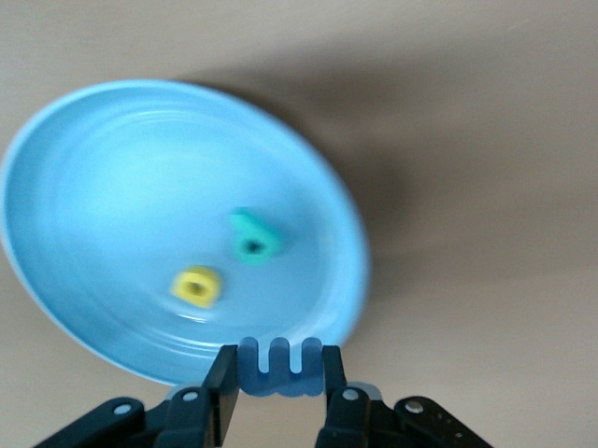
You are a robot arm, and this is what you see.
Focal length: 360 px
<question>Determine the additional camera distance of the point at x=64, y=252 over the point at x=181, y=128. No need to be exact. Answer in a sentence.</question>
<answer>Seen from the camera, the point at x=64, y=252 lies further off than the point at x=181, y=128 by about 4cm.</answer>
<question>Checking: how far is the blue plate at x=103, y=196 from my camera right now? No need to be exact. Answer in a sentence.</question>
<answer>The blue plate at x=103, y=196 is at a depth of 20cm.</answer>
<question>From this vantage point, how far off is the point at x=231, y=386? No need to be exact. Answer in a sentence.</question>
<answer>From the lens, the point at x=231, y=386 is about 14cm away.</answer>
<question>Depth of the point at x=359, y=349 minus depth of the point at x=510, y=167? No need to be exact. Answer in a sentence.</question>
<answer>The point at x=359, y=349 sits deeper in the scene than the point at x=510, y=167, by 7cm.</answer>
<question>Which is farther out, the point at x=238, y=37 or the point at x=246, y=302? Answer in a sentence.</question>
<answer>Seen from the camera, of the point at x=238, y=37 and the point at x=246, y=302 the further one is the point at x=246, y=302.</answer>
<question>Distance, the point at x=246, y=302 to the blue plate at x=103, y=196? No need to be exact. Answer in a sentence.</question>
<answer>Going straight from the point at x=246, y=302 to the blue plate at x=103, y=196 covers 10cm.</answer>
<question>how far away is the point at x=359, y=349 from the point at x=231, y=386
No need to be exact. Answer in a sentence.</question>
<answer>Taking depth into account, the point at x=231, y=386 and the point at x=359, y=349 are 12cm apart.</answer>
